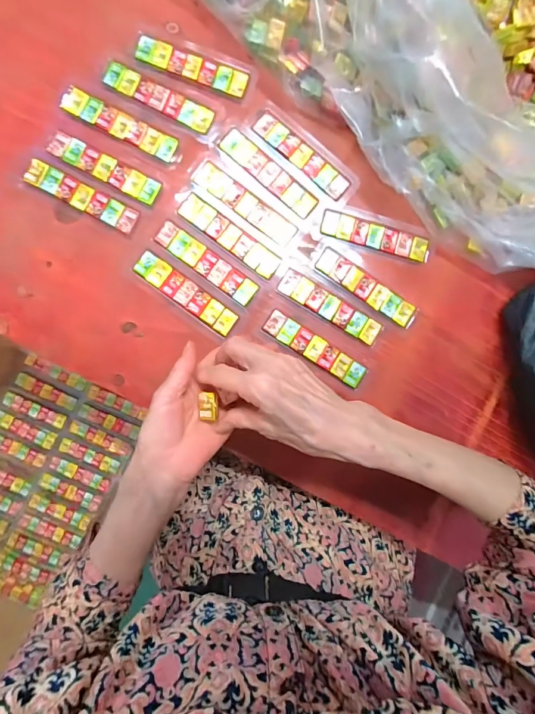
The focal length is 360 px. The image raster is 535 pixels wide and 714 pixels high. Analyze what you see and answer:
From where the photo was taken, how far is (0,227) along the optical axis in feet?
1.235

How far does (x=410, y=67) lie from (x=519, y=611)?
0.464 m

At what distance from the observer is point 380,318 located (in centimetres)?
39.1

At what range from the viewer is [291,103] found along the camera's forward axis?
1.272ft

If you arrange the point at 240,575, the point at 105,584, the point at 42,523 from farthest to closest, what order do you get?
1. the point at 42,523
2. the point at 240,575
3. the point at 105,584

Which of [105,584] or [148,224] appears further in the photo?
[148,224]

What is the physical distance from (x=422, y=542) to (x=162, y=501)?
0.289 metres

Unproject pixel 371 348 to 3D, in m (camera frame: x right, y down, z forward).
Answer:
(0.114, -0.009, 0.391)

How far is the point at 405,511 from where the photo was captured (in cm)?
39.5

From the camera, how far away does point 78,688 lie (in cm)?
23.4

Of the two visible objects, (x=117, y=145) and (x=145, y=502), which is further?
(x=117, y=145)

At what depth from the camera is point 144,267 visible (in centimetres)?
37.5

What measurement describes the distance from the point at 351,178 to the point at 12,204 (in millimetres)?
361

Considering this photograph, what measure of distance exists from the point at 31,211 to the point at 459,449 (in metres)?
0.475

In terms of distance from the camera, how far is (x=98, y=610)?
0.991ft

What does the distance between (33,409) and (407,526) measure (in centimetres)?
67.8

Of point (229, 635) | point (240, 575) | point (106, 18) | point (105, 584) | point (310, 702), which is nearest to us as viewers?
point (310, 702)

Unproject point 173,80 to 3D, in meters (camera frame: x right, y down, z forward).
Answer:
(-0.101, -0.296, 0.383)

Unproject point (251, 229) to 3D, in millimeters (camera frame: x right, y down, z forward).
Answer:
(-18, -137, 383)

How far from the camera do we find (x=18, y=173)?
0.374m

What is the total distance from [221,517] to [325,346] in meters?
0.220

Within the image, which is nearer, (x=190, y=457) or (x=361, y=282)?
(x=190, y=457)

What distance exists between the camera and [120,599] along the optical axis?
0.311m
